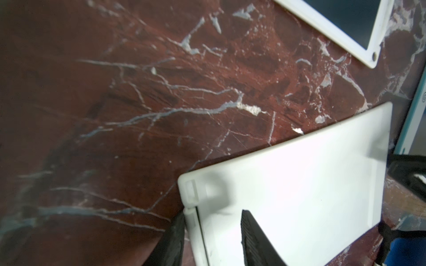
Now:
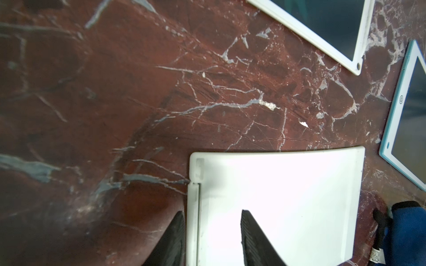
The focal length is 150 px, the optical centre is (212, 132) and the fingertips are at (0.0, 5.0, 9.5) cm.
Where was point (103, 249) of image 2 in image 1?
out of view
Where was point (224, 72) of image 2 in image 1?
[186, 66]
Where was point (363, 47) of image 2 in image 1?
[383, 32]
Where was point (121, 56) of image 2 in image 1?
[17, 46]
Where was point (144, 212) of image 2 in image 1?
[75, 252]
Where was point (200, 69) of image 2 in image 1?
[148, 63]
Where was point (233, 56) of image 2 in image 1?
[198, 44]
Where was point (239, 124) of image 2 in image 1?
[208, 134]
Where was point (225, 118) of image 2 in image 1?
[188, 127]
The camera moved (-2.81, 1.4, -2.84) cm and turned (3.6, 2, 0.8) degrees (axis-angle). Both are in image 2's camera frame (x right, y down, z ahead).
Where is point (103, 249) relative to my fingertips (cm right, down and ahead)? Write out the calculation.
Same point in image 1: out of view, so can't triangulate
Depth by eye ~ 9.2 cm
Right of the camera ~ -6.7 cm
Down from the camera ~ 6.8 cm
Offset = (right, down, depth) - fingertips = (-6.7, 6.8, 9.2) - (0.0, 5.0, 9.5) = (-6.7, 1.8, -0.3) cm
Is that point where the fingertips would close? no
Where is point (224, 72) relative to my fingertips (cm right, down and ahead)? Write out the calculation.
Same point in image 1: (186, 66)
Lens distortion: small
With the camera's turn undone = (186, 66) rotated by (-3.6, -2, -0.8) degrees = (180, 77)
Shift in x = 180 - 224 = -44 px
Pixels from centre = 180 - 212 = -32 px
Depth = (focal length * move right - pixels from centre * move ahead) / shift = (150 * (-2.81) - (-32) * (-2.84)) / (-44) = (-421.5 - 90.88) / (-44) = -512.38 / (-44) = 11.6 cm
Right of the camera ~ 1.0 cm
Down from the camera ~ -4.4 cm
Offset = (right, down, depth) - fingertips = (1.0, -4.4, 11.6) - (0.0, 5.0, 9.5) = (1.0, -9.4, 2.1) cm
Is that point where the fingertips would close? no
